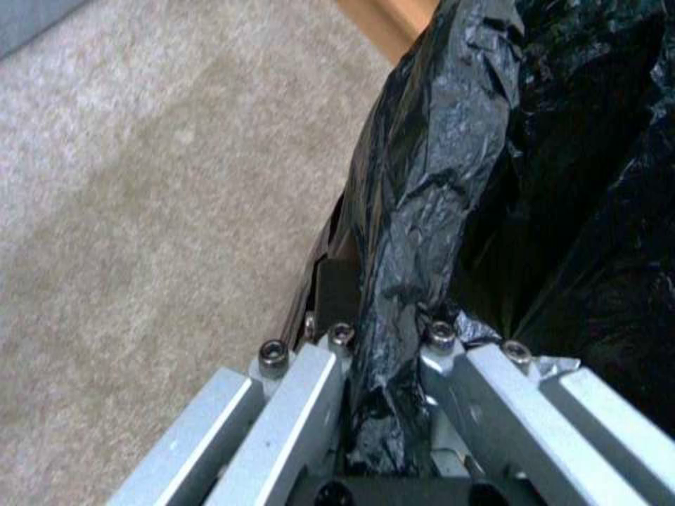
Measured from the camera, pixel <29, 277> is 293 mm away.
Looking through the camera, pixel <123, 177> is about 348 mm away.
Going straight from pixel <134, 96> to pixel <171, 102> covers 37 mm.
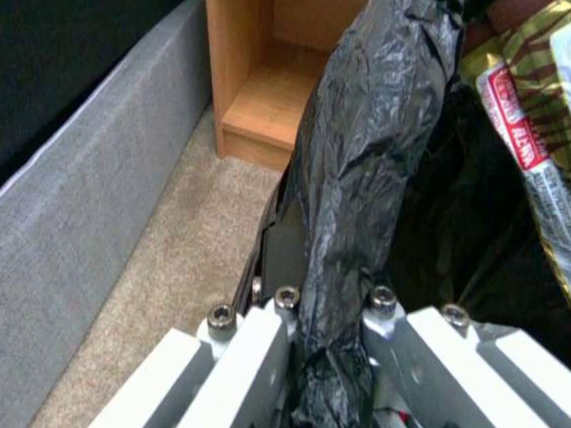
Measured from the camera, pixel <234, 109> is 655 mm away.
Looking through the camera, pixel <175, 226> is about 577 mm away.
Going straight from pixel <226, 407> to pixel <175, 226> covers 543 mm.
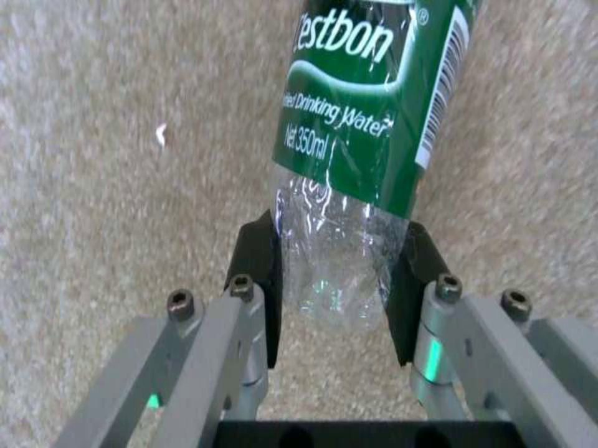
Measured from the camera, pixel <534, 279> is 149 mm away.
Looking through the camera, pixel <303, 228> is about 103 mm away.
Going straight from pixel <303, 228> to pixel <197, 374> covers 52 mm.
